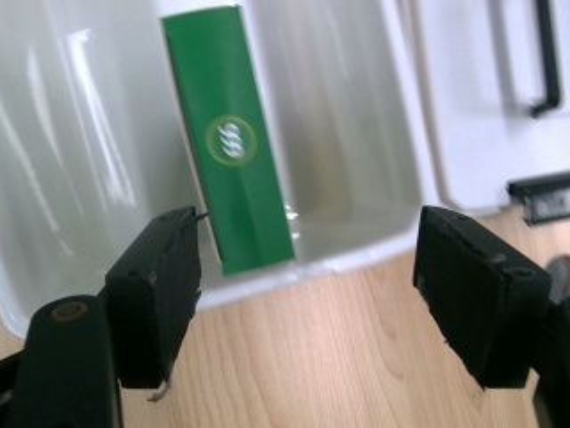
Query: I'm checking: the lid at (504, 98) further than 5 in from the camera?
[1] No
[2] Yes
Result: 2
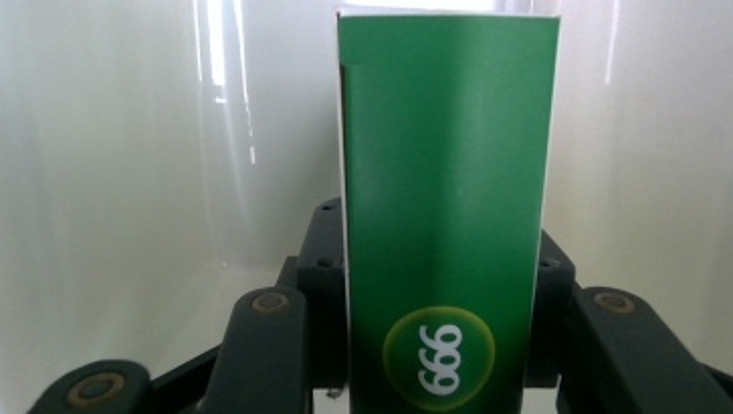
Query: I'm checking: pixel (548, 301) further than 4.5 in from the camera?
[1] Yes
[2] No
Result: 2
